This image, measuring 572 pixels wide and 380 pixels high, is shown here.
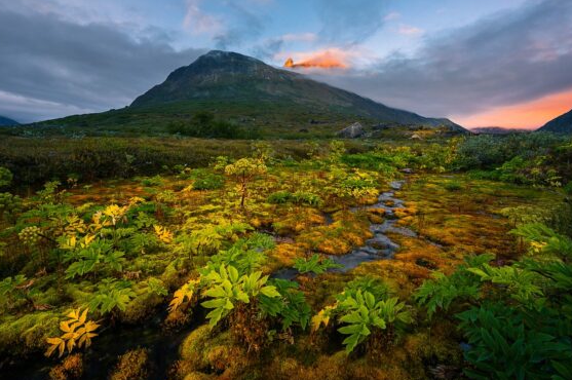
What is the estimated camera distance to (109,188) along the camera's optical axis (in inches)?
542

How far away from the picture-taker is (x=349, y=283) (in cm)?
492

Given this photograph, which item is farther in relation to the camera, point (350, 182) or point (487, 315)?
point (350, 182)

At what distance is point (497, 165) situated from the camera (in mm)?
22752

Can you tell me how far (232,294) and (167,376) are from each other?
4.91 ft

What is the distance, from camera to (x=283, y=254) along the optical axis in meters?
7.59

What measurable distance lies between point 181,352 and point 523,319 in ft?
14.9

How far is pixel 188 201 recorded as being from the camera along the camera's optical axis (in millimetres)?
11980

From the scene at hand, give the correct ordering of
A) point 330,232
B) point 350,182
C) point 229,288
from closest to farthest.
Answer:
point 229,288
point 330,232
point 350,182

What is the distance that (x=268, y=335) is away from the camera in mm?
4447

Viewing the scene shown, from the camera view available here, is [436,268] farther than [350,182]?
No

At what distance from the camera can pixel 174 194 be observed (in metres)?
12.2

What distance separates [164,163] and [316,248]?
47.2ft

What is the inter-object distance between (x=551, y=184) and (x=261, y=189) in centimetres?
1508

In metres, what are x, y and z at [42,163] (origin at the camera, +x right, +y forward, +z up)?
(-12.02, 14.42, 1.29)

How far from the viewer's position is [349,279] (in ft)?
20.7

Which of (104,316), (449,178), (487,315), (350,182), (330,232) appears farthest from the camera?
(449,178)

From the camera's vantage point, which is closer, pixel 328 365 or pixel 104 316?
pixel 328 365

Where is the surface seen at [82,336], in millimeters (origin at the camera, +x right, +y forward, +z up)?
(-3068, 4418, -2212)

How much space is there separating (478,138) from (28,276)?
3452cm

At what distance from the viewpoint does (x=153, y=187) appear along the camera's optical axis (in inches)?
559

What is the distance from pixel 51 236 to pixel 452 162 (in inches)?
1109

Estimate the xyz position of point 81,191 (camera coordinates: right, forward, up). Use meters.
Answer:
(-9.12, 13.02, -0.07)
